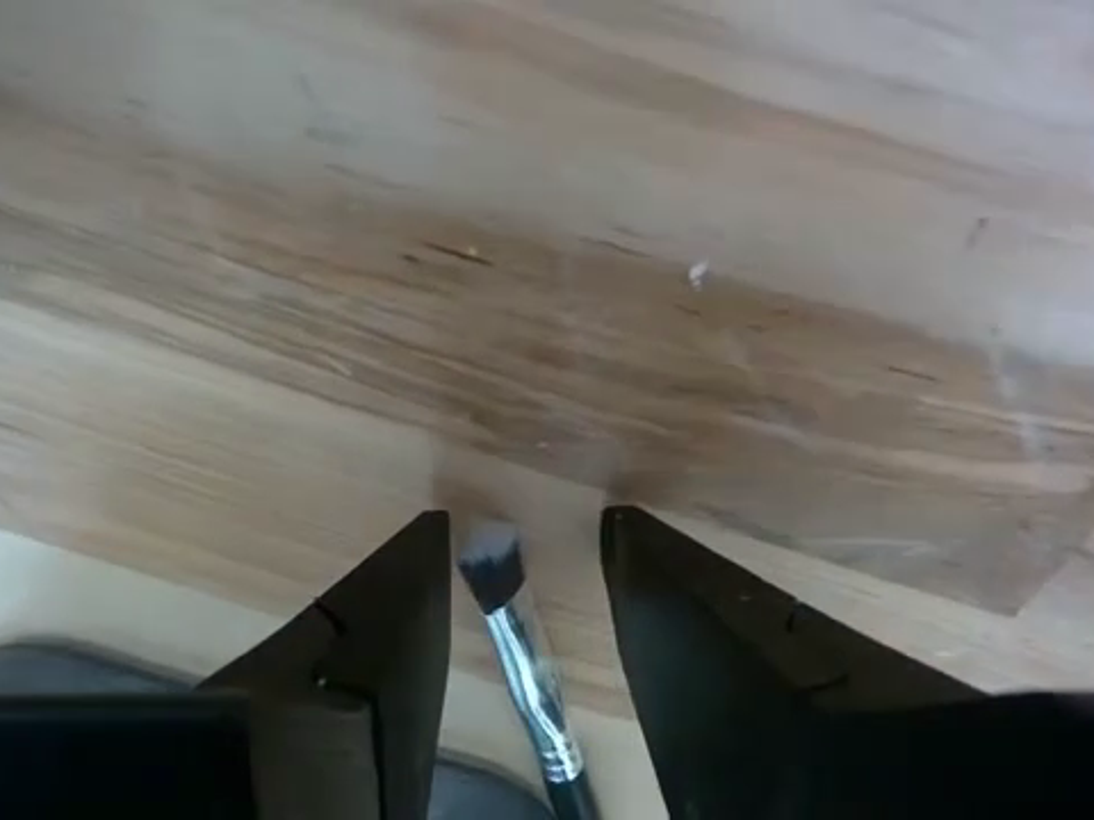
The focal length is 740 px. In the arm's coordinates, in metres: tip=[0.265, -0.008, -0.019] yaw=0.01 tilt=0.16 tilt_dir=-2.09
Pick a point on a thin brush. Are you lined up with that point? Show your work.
Thin brush: pixel (511, 638)
Spot straight below the gripper: (542, 545)
Error right in the image ≈ -0.004 m
Error up in the image ≈ -0.016 m
Image right, in the arm's axes = (cos(yaw), sin(yaw)) = (cos(0.01), sin(0.01)) = (1.000, 0.010)
Image up, in the arm's axes = (-sin(yaw), cos(yaw)) = (-0.010, 1.000)
Move = error right · image right + error up · image up = -0.004 · (1.000, 0.010) + (-0.016) · (-0.010, 1.000) = (-0.004, -0.016) m
Target = tip + move = (0.265, -0.008) + (-0.004, -0.016) = (0.261, -0.024) m
Length of the move = √((-0.004)² + (-0.016)²) = 0.016 m
Lined up (within 0.02 m)? 0.016 < 0.02, so yes
